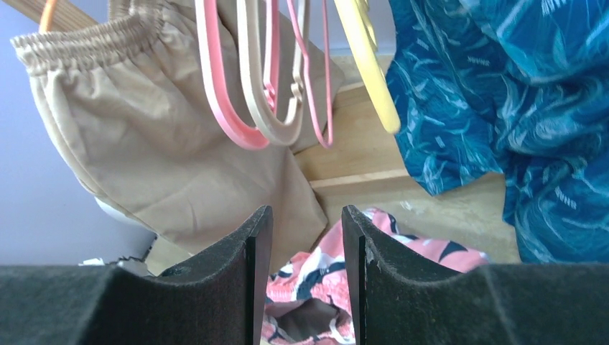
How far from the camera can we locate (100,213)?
2.555 ft

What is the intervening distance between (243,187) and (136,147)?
17.6 cm

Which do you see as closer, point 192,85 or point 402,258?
point 402,258

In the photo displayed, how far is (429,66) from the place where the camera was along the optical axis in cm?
52.2

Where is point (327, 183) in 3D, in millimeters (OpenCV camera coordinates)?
(33, 11, 593)

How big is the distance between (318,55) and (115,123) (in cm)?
43.3

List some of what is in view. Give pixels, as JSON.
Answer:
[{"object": "pink plastic hanger", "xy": [219, 86]}]

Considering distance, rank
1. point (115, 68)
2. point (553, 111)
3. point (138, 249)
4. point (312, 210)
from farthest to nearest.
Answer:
1. point (138, 249)
2. point (312, 210)
3. point (115, 68)
4. point (553, 111)

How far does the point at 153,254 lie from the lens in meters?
0.836

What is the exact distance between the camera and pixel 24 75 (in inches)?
24.30

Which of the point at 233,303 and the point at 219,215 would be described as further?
the point at 219,215

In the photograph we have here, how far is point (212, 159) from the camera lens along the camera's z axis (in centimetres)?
49.9

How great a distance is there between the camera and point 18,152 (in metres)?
0.633

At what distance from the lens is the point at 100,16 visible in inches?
17.00

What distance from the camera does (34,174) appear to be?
0.661 meters

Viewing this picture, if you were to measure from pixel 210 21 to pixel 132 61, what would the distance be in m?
0.212

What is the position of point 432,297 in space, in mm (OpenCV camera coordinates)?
(18, 18, 46)

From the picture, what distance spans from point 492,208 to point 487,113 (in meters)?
0.150
